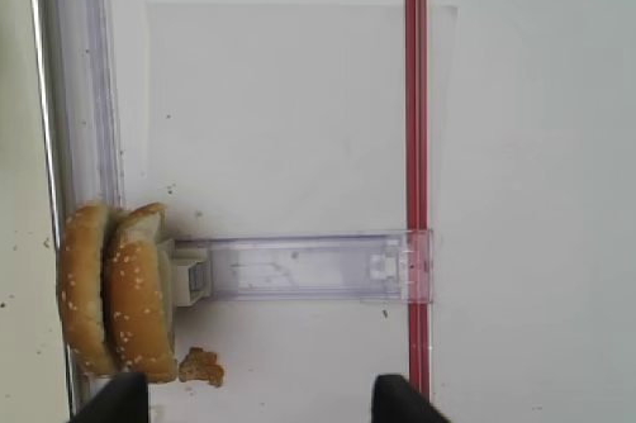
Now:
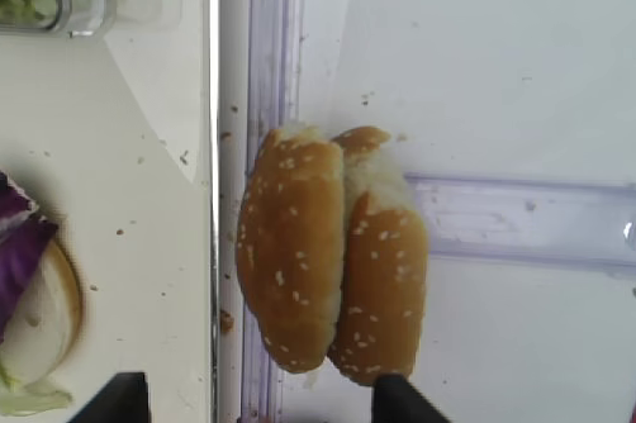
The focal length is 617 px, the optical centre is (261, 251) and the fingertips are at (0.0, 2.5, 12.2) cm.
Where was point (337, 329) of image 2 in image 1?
[105, 329]
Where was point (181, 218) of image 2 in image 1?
[47, 289]
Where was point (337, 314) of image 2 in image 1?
[100, 316]
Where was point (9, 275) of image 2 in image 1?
out of view
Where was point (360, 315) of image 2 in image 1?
[119, 317]
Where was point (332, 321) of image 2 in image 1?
[97, 321]
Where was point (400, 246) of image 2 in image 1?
[137, 264]
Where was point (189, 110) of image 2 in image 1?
[42, 207]
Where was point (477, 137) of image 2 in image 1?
[248, 208]
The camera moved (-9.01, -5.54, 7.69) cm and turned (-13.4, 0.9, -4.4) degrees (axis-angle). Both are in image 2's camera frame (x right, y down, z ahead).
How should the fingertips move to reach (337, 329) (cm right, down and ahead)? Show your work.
In image 1: (105, 329)
Lens distortion: small
With the camera's turn undone = (105, 329) rotated by (13.4, -0.9, 4.4) degrees = (95, 172)
Disparity in x = 95 - 337 = -242 px
Pixels from centre = 95 - 261 = -166 px
Depth = (focal length * move right - pixels from centre * move ahead) / disparity = (617 * (-9.01) - (-166) * 7.69) / (-242) = (-5559.17 - (-1276.54)) / (-242) = -4282.63 / (-242) = 17.7 cm
Right of the camera = (x - centre x) * depth / focal length = (337 - 261) * 17.7 / 617 = 2.2 cm
Down from the camera = (y - centre y) * depth / focal length = (329 - 251) * 17.7 / 617 = 2.2 cm
Offset = (right, down, depth) - fingertips = (2.2, 2.2, 17.7) - (0.0, 2.5, 12.2) = (2.2, -0.3, 5.5) cm
Between the fingers? no
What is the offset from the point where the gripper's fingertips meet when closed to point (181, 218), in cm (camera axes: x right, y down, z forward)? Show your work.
In image 1: (47, 289)
Lens distortion: small
With the camera's turn undone = (47, 289) rotated by (13.4, -0.9, 4.4) degrees = (36, 126)
Disparity in x = 36 - 181 = -145 px
Pixels from centre = 36 - 261 = -225 px
Depth = (focal length * move right - pixels from centre * move ahead) / disparity = (617 * (-9.01) - (-225) * 7.69) / (-145) = (-5559.17 - (-1730.25)) / (-145) = -3828.92 / (-145) = 26.4 cm
Right of the camera = (x - centre x) * depth / focal length = (181 - 261) * 26.4 / 617 = -3.4 cm
Down from the camera = (y - centre y) * depth / focal length = (218 - 251) * 26.4 / 617 = -1.4 cm
Offset = (right, down, depth) - fingertips = (-3.4, -1.4, 26.4) - (0.0, 2.5, 12.2) = (-3.4, -3.9, 14.2) cm
Between the fingers? no
